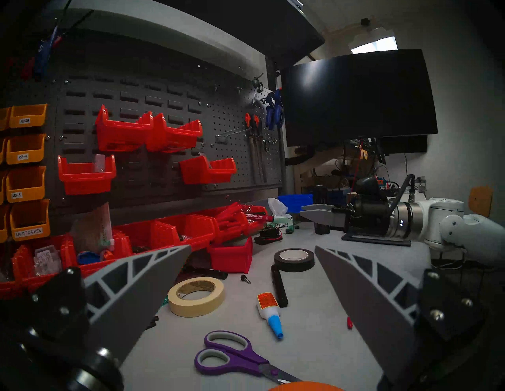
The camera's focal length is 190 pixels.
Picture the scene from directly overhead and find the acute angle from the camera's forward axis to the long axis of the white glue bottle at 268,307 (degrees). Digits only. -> 10
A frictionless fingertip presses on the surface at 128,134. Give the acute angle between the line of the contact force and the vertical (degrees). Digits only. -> 36
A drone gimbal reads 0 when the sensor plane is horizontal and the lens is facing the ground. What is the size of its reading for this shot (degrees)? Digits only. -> 86
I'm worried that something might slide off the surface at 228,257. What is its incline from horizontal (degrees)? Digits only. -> 82
